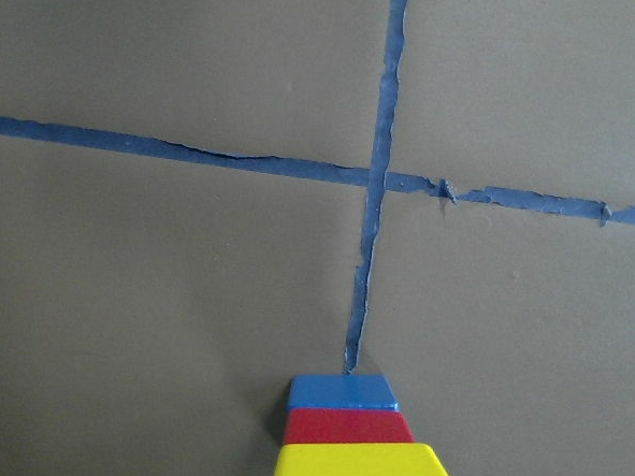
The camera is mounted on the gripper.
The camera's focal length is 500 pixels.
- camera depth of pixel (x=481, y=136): 27 cm
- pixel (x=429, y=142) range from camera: 27 cm
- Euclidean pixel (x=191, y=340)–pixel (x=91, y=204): 9 cm
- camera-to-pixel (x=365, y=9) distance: 27 cm
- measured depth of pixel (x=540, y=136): 27 cm
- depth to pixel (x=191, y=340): 27 cm
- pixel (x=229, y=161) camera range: 27 cm
